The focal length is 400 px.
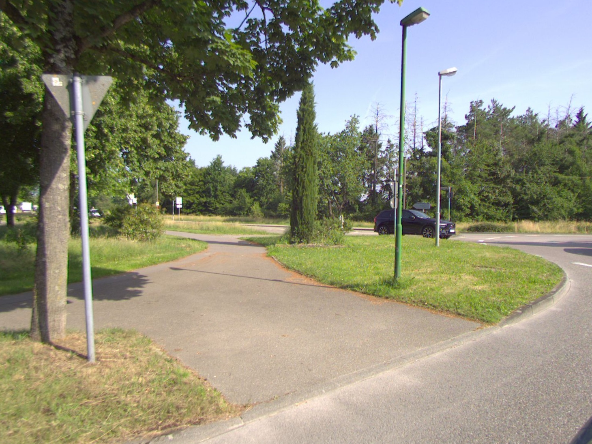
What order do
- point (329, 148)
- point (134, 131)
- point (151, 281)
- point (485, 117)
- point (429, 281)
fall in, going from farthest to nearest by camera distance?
point (485, 117) > point (329, 148) > point (134, 131) > point (151, 281) > point (429, 281)

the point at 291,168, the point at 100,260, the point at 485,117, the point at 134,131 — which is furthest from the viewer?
the point at 485,117

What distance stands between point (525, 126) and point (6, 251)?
6844 centimetres

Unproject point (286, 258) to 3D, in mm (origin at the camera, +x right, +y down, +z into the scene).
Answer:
(-288, 1068, 12084)

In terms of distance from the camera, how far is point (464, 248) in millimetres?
13429

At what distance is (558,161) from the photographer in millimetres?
49867

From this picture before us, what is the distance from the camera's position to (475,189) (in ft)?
149

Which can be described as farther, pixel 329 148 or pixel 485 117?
pixel 485 117

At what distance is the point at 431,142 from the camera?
166 ft

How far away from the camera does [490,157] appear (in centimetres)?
4600

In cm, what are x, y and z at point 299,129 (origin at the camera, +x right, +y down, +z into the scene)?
(12, -363, 1641)

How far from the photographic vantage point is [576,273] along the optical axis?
9729mm

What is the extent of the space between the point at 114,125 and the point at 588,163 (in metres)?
58.3

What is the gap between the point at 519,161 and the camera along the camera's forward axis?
190ft

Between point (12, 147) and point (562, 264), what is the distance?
18.7m

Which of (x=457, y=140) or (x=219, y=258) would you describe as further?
(x=457, y=140)

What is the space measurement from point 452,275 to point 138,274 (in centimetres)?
704

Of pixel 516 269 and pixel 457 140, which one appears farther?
pixel 457 140

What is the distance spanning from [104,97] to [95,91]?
97 mm

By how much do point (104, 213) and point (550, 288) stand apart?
22.8 meters

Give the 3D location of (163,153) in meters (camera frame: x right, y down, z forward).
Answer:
(-5.65, -2.80, 16.93)

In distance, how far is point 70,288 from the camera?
7.62 m

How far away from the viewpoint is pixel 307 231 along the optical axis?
1627 cm
